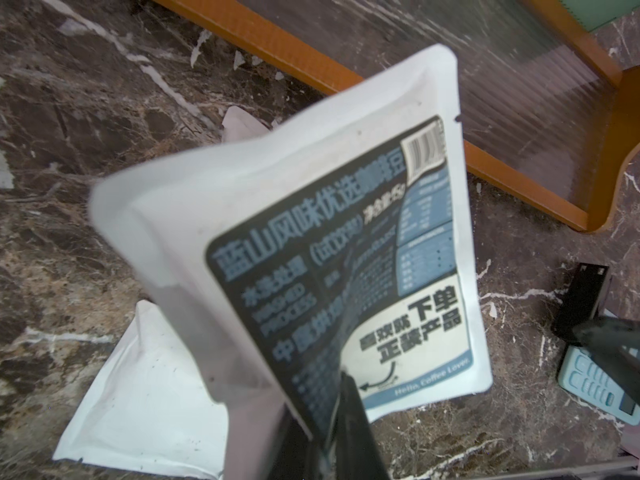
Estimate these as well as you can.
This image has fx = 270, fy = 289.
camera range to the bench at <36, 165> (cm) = 15.4
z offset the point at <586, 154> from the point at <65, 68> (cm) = 16.8
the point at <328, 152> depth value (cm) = 6.3
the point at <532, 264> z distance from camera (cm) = 31.9
